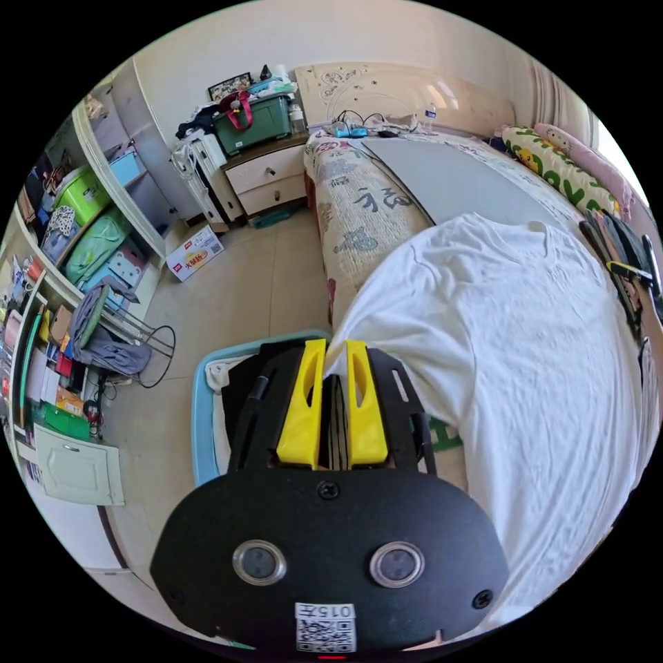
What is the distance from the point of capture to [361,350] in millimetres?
110

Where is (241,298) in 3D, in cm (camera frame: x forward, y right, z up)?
(104.4, -54.2, 22.9)

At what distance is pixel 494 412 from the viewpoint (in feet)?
0.496

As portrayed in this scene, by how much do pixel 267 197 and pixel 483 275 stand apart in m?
1.491

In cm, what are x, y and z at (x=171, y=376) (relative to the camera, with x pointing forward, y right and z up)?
(89.7, -96.7, -22.7)

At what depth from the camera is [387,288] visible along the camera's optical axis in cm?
24.5

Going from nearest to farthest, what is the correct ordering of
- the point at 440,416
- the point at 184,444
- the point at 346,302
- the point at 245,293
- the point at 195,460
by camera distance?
the point at 440,416, the point at 346,302, the point at 195,460, the point at 184,444, the point at 245,293

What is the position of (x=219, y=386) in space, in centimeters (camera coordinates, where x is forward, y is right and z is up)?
(49.3, -33.3, -14.0)

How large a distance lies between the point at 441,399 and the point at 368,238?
0.291 metres

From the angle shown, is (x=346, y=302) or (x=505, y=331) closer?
(x=505, y=331)

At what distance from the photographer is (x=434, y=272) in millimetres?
253

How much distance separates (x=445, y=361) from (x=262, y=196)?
1553mm

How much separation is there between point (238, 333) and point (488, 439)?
1.043 metres

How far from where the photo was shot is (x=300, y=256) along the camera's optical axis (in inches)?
43.69

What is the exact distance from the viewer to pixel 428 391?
0.188m

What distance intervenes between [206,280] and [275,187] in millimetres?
825

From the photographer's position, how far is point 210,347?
93.0 centimetres

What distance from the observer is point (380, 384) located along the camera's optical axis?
0.288 feet

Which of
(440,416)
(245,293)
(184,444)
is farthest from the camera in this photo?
(245,293)

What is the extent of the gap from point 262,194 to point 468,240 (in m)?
1.435

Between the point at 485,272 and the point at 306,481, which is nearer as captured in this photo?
the point at 306,481

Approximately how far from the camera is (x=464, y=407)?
16.3 centimetres

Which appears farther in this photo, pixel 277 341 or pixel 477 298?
pixel 277 341
